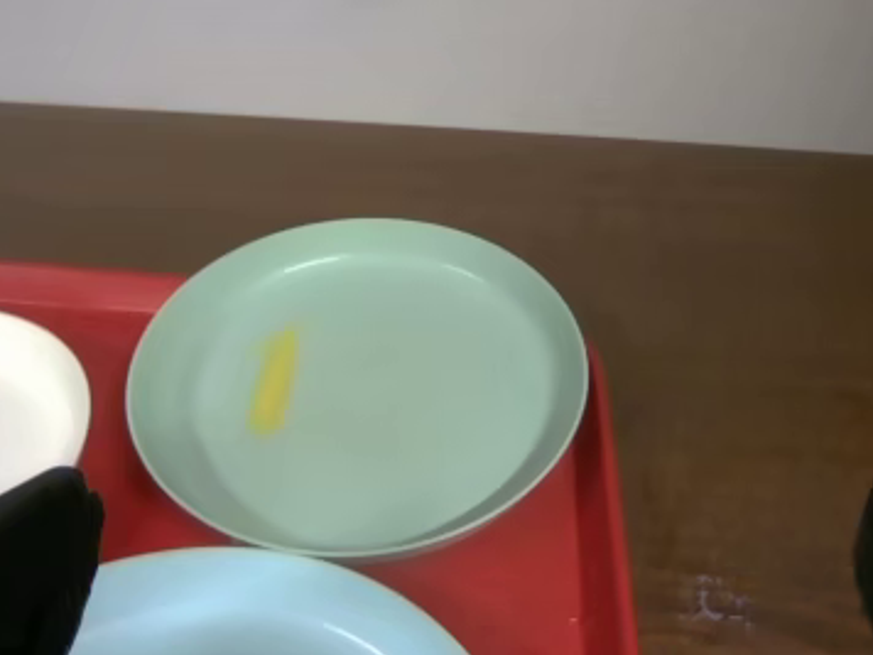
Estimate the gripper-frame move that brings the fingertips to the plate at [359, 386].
You'd move 5.2 centimetres to the left, 14.0 centimetres down and 21.5 centimetres forward.
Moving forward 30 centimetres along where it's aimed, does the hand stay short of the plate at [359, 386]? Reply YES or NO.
NO.
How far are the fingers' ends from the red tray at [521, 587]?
20.2 centimetres, roughly.
